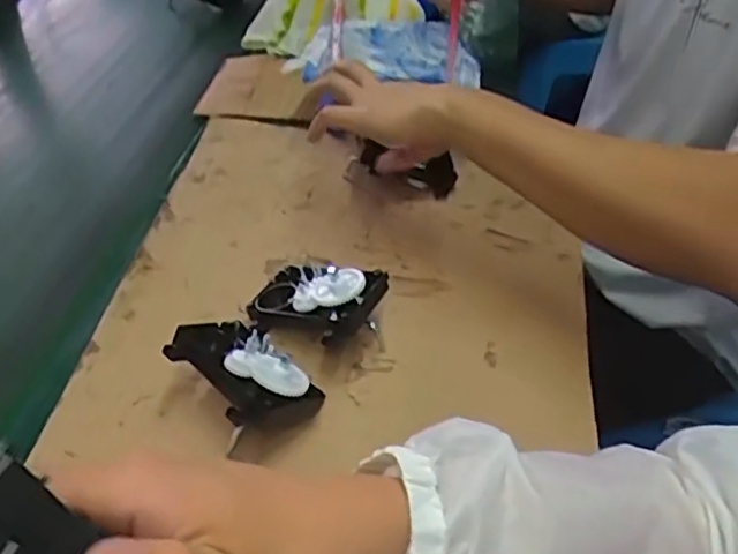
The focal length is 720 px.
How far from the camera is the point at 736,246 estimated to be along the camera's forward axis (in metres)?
0.457

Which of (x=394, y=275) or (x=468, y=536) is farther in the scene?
(x=394, y=275)

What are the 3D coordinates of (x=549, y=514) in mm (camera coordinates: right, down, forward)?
(76, 100, 306)

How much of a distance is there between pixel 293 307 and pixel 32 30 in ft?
3.254

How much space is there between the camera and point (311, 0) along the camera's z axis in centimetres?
100.3

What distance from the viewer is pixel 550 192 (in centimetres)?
51.2

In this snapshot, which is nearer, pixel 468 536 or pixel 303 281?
pixel 468 536

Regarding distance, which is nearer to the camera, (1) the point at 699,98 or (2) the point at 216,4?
(1) the point at 699,98

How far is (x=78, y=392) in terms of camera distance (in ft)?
1.741

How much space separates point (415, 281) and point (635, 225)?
20.7 cm

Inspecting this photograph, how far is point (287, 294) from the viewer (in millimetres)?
587

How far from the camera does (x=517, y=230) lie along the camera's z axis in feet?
2.236

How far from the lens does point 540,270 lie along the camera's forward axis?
0.644 metres

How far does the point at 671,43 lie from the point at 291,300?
0.409 m

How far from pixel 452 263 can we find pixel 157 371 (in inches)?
10.78

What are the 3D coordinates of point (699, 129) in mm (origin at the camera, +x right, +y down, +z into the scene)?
(337, -150, 738)

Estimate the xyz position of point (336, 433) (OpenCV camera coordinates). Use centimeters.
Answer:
(-2.3, 11.0, 50.7)

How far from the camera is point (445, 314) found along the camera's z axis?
59.1 centimetres

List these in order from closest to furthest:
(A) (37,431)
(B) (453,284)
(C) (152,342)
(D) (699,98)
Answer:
(A) (37,431), (C) (152,342), (B) (453,284), (D) (699,98)

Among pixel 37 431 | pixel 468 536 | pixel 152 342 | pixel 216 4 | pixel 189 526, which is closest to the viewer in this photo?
pixel 189 526

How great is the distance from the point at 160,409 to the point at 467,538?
0.970 ft

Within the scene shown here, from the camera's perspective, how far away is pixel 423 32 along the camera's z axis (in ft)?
2.791

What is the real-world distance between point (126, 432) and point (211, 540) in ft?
0.955
